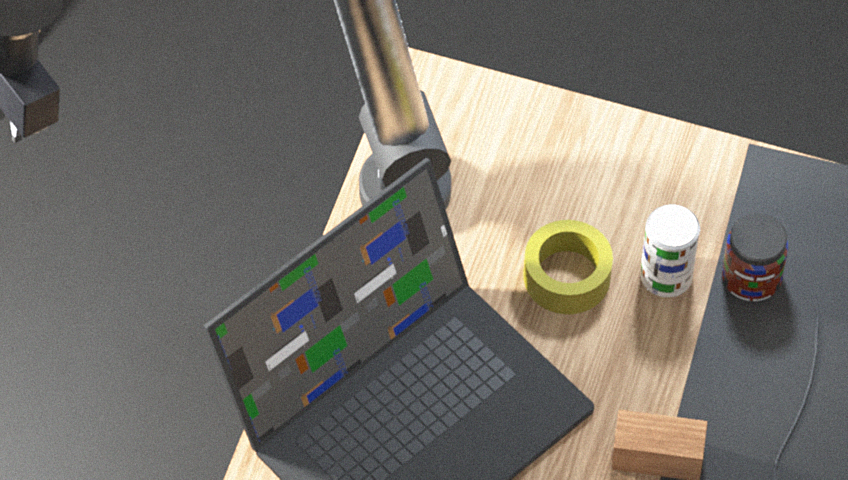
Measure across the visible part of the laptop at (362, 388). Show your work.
Real size ≈ 35.4 cm
Endpoints: (259, 458), (489, 305)
Size in pixels = √((489 − 259)² + (458 − 305)²) = 276 px
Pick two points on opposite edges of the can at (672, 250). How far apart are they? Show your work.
Real size ≈ 6.3 cm
Endpoints: (644, 247), (695, 254)
Size in pixels = √((695 − 644)² + (254 − 247)²) = 51 px
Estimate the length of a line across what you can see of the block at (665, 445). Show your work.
Real size ≈ 10.5 cm
Endpoints: (615, 439), (703, 451)
Size in pixels = √((703 − 615)² + (451 − 439)²) = 89 px
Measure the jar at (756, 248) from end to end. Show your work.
Real size ≈ 11.2 cm
Endpoints: (748, 299), (762, 214)
Size in pixels = √((762 − 748)² + (299 − 214)²) = 86 px
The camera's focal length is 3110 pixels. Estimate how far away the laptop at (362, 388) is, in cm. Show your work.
Distance from the camera = focal length × real size / size in pixels = 3110 × 35.4 / 276 = 398.9 cm
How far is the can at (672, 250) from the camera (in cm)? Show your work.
Distance from the camera = focal length × real size / size in pixels = 3110 × 6.3 / 51 = 384.2 cm
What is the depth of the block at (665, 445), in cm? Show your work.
Distance from the camera = focal length × real size / size in pixels = 3110 × 10.5 / 89 = 366.9 cm
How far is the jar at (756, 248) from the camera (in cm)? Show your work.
Distance from the camera = focal length × real size / size in pixels = 3110 × 11.2 / 86 = 405.0 cm
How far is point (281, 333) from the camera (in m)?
3.722
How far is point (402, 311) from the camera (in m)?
3.846
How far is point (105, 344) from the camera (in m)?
4.579
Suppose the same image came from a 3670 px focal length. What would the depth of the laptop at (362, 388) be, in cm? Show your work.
Distance from the camera = focal length × real size / size in pixels = 3670 × 35.4 / 276 = 470.7 cm
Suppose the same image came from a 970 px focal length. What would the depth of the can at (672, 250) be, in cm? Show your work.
Distance from the camera = focal length × real size / size in pixels = 970 × 6.3 / 51 = 119.8 cm
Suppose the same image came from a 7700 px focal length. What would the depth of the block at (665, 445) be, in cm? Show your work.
Distance from the camera = focal length × real size / size in pixels = 7700 × 10.5 / 89 = 908.4 cm
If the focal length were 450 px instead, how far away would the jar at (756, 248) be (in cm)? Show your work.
Distance from the camera = focal length × real size / size in pixels = 450 × 11.2 / 86 = 58.6 cm
